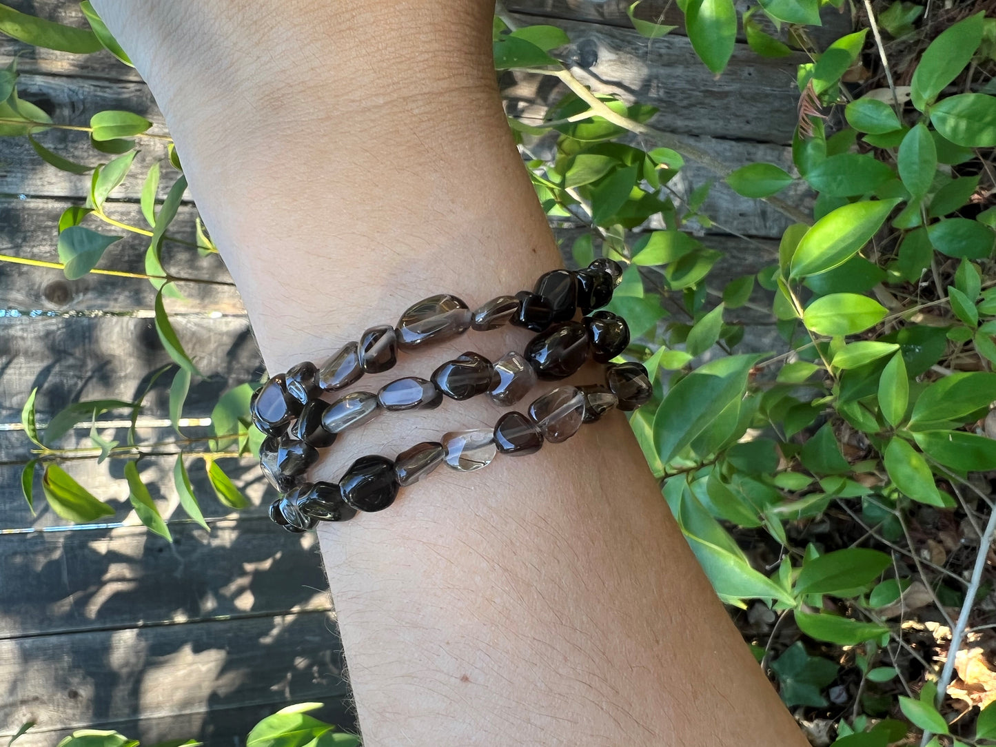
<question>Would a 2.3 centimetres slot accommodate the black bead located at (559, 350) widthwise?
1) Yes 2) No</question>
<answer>1)</answer>
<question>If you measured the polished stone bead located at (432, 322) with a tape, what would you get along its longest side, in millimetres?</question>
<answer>13 millimetres</answer>
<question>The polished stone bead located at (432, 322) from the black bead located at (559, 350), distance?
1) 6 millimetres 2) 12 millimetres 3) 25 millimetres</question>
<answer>3)</answer>
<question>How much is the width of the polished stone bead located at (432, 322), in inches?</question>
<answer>0.3 inches</answer>
